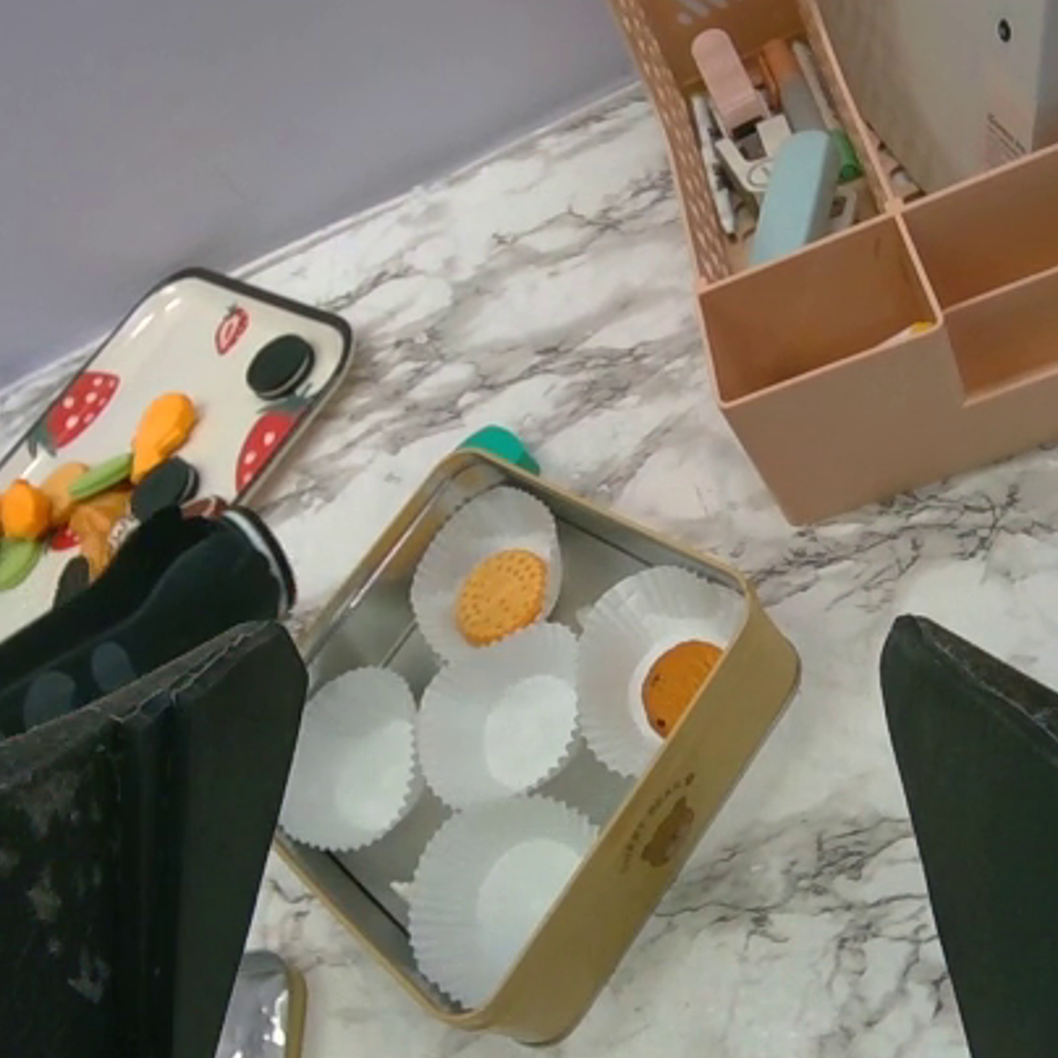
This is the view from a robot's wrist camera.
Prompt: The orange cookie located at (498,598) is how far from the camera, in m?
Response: 0.462 m

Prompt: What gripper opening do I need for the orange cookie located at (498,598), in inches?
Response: 1.8 in

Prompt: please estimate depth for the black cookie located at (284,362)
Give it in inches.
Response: 25.5 in

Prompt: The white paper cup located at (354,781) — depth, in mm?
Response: 459 mm

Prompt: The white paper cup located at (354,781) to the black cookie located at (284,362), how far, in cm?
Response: 30.2 cm

